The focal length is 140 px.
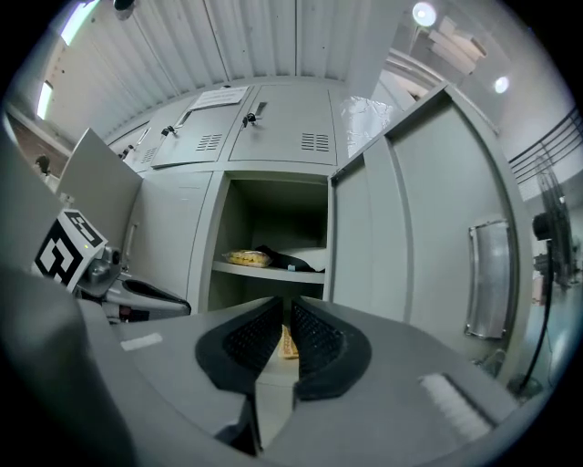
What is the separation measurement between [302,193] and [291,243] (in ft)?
0.985

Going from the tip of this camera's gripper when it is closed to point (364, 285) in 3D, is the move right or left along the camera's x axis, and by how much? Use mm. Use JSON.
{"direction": "right", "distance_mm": 109}

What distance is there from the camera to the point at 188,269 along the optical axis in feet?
0.782

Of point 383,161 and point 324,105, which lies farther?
point 324,105

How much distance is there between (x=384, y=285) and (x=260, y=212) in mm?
584

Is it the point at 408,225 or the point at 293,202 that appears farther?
the point at 293,202

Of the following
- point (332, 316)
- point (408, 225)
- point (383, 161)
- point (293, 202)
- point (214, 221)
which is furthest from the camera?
point (293, 202)

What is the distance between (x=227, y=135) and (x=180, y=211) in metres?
0.235

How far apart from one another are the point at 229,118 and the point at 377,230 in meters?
0.487

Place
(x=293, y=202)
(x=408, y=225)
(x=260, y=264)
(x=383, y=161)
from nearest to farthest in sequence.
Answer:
(x=408, y=225) → (x=383, y=161) → (x=260, y=264) → (x=293, y=202)

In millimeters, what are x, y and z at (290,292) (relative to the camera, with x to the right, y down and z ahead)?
(-2, 283, 602)

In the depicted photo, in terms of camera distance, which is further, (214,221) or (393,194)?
(214,221)

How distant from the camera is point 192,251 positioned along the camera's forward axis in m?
0.248

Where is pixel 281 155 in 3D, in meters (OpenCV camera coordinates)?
(-0.020, -0.174, 0.295)

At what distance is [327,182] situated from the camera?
0.295m

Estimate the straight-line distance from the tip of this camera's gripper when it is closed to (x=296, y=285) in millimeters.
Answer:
541

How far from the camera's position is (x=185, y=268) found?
239mm

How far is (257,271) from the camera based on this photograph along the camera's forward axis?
0.953 ft

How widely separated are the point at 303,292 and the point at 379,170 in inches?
22.72

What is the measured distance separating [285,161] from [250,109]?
0.255 metres

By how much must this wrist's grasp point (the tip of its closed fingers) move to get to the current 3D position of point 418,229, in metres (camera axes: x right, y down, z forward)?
(0.142, -0.055, 0.008)

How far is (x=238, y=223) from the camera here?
474 mm

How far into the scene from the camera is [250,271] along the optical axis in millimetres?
290

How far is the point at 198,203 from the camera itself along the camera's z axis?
27.0 cm

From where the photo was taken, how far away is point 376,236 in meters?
0.158

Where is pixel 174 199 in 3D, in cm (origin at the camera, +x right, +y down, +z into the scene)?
(-28.1, -7.6, 27.1)

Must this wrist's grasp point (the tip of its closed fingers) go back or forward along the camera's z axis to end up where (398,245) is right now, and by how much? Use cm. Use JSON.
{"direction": "forward", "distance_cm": 2.1}
